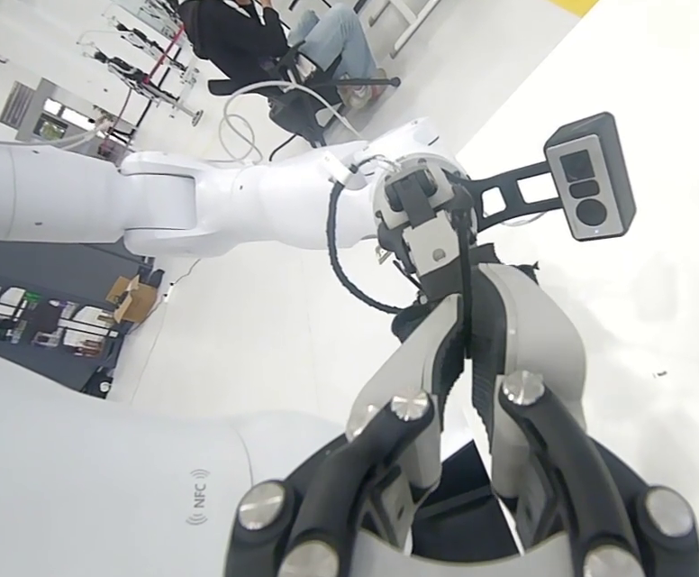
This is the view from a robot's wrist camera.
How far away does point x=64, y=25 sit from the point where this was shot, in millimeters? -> 5681 millimeters
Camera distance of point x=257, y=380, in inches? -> 96.7 inches
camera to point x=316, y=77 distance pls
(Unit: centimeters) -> 220.3 centimeters
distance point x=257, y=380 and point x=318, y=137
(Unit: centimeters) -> 150.4 centimeters
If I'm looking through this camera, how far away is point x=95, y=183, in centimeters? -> 46.9 centimeters
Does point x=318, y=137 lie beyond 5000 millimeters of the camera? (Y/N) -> N
